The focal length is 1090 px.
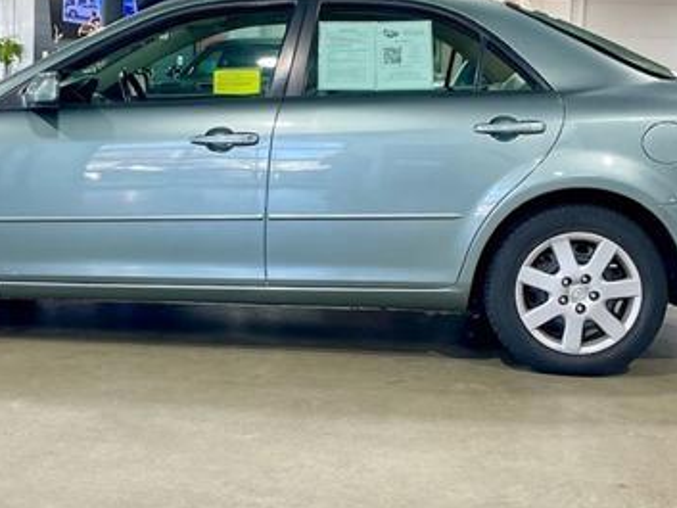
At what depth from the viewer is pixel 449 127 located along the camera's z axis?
138 inches

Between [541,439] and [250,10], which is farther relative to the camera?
[250,10]

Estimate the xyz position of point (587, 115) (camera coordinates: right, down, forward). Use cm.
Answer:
(79, -44, 350)

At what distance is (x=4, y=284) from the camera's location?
3689 mm

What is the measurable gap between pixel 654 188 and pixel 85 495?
198 cm

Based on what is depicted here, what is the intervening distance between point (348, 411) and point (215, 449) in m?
0.51

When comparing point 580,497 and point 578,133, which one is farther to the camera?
point 578,133

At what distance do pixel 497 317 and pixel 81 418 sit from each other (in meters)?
1.37

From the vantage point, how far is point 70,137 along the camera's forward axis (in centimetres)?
360

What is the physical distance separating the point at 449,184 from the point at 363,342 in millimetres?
808

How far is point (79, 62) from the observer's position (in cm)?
367

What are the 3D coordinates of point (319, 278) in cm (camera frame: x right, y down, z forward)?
(-6, 8, 359)

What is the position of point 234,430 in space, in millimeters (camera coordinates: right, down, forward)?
(-286, 483, 3026)

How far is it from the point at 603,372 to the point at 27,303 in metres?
2.32

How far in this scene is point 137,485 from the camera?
2.60 metres

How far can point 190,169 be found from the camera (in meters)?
3.55

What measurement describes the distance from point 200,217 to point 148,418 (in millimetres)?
753

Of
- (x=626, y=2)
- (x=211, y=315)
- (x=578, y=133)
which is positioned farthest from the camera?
(x=626, y=2)

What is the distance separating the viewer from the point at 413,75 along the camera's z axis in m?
3.63

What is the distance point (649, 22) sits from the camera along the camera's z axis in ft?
73.3

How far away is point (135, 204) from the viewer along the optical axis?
11.7 feet

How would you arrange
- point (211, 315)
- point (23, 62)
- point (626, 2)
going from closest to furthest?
point (211, 315), point (23, 62), point (626, 2)

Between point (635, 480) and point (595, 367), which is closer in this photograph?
point (635, 480)
